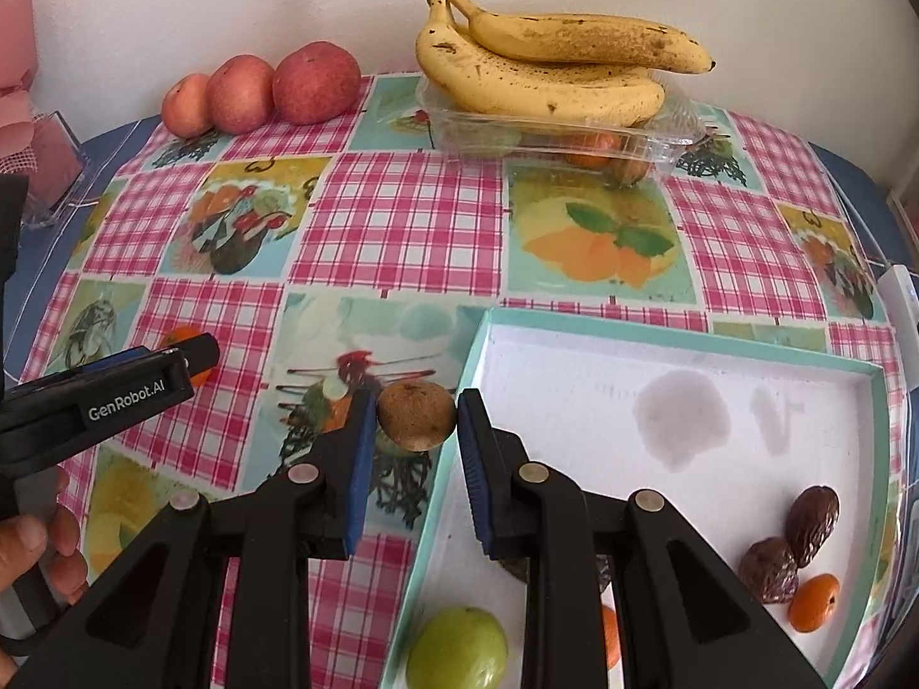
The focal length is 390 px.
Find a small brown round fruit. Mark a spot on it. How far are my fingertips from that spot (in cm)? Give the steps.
Where the fingertips would meet: at (415, 407), depth ≈ 12.9 cm
Small brown round fruit: at (415, 409), depth ≈ 11.2 cm
Forward = object depth − fingertip depth = 11.2 − 12.9 = -1.7 cm
Right of the fingertips ≈ 0.0 cm
Down from the fingertips ≈ -0.4 cm
Distance = √(forward² + right² + down²) = √((-1.7)² + 0.0² + (-0.4)²) = 1.7 cm
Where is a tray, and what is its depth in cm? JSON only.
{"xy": [535, 367], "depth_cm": 17.3}
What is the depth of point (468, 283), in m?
0.20
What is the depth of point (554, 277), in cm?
19.3
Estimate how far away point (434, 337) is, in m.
0.19
